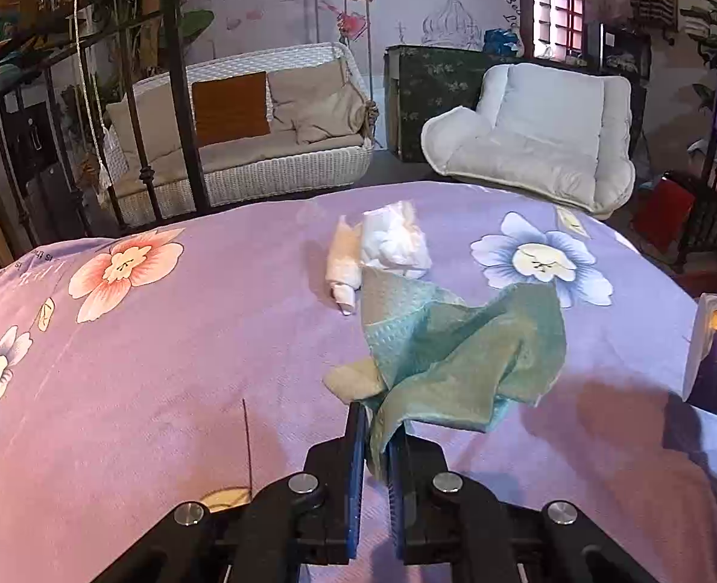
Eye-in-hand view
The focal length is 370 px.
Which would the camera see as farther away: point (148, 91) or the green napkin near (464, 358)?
Between point (148, 91) and the green napkin near (464, 358), the one lying at greater depth is point (148, 91).

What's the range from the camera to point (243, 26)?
Point (243, 26) lies at roughly 72.8 inches from the camera.

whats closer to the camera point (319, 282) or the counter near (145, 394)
In the depth comparison of point (319, 282) and the counter near (145, 394), the closer one is the counter near (145, 394).

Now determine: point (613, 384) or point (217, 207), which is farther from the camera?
When point (613, 384) and point (217, 207) are compared by camera distance, the farther is point (217, 207).

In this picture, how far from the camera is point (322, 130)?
Point (322, 130) sits 51.3 inches from the camera.

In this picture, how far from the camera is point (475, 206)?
The scene depth at point (475, 206) is 15.3 inches.

